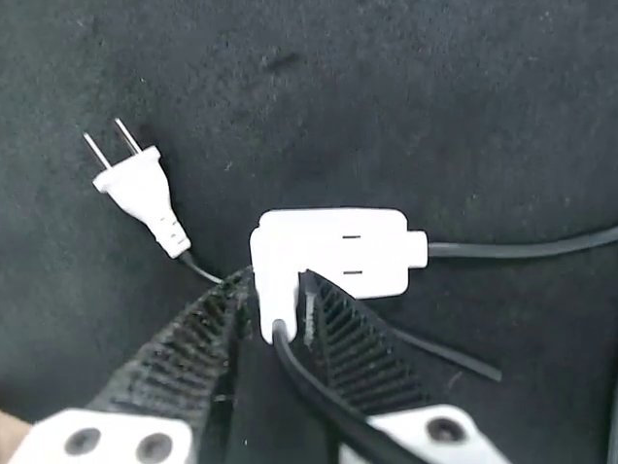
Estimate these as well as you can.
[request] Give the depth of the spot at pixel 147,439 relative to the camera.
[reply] Maybe 7.4 cm.
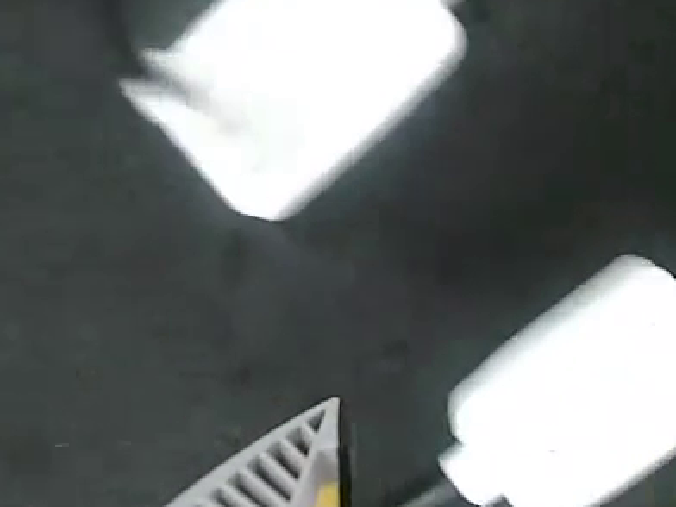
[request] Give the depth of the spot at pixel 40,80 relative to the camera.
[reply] Maybe 15.4 cm.
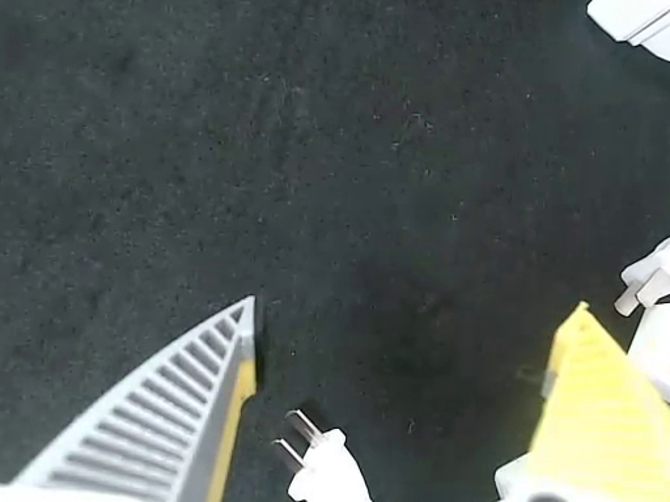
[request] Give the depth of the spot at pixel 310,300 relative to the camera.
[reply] Maybe 20.7 cm.
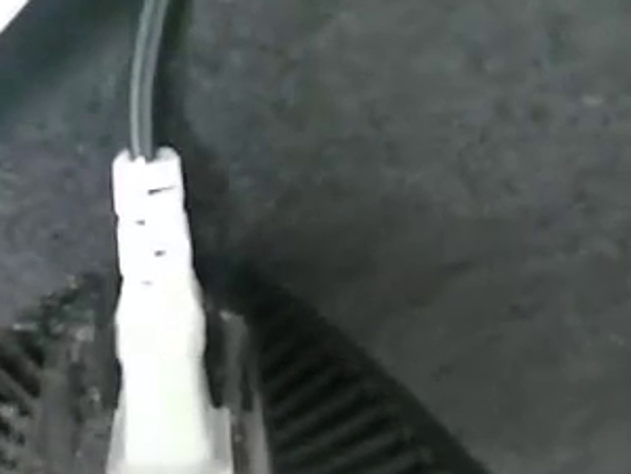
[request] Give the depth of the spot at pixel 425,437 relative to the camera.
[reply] Maybe 10.2 cm.
